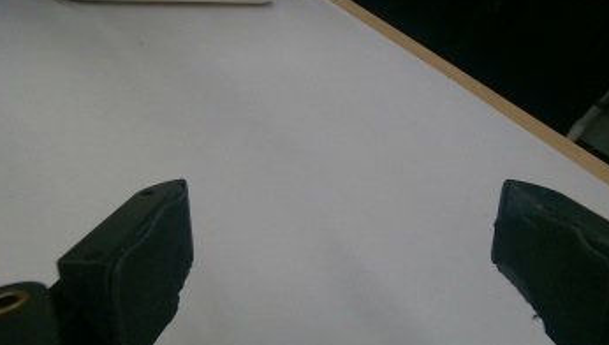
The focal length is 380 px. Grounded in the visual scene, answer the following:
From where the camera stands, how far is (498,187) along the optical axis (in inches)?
11.58

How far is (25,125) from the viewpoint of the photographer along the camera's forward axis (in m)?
0.22

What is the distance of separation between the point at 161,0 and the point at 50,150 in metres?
0.23

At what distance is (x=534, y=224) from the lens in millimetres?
77

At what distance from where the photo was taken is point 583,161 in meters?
0.41

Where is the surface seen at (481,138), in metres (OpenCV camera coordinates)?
(0.161, -0.031, 0.344)

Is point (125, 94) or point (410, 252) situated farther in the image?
point (125, 94)

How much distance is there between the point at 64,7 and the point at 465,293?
0.37m

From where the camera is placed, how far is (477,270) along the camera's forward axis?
224mm

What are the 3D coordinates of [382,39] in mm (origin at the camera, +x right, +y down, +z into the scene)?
(96, -163, 468)

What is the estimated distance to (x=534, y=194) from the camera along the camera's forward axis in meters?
0.08

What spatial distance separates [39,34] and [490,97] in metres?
0.47

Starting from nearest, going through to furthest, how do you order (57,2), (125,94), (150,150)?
1. (150,150)
2. (125,94)
3. (57,2)

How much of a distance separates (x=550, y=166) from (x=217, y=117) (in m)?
0.29

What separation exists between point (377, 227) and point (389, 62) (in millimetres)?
251

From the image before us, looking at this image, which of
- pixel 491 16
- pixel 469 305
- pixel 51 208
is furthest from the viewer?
pixel 491 16

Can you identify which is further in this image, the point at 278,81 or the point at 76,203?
the point at 278,81

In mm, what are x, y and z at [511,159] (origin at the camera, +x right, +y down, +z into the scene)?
(181, -12, 331)

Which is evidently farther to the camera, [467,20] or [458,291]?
[467,20]

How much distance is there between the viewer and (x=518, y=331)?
7.82 inches

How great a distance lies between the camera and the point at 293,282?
18.8 cm

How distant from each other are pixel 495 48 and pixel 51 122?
1.52m

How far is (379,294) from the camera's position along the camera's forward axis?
0.639ft
